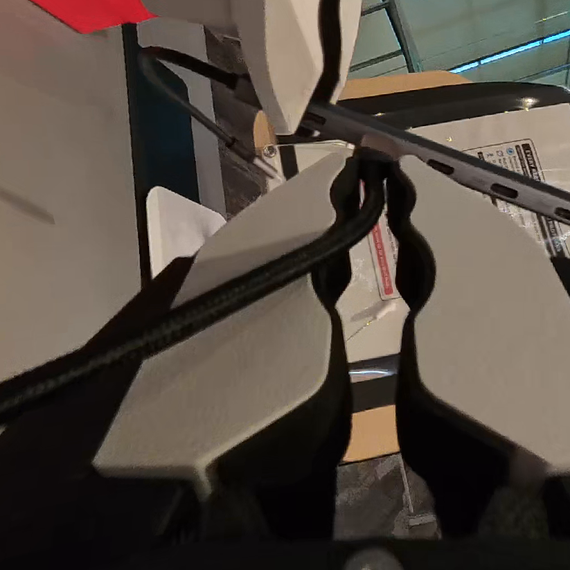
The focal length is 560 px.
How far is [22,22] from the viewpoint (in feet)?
1.511

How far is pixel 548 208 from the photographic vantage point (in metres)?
0.164

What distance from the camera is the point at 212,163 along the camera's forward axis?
0.709 m

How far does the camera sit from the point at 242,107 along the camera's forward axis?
190.7cm

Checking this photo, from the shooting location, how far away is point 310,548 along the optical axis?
0.191 ft

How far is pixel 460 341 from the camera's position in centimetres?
7.9
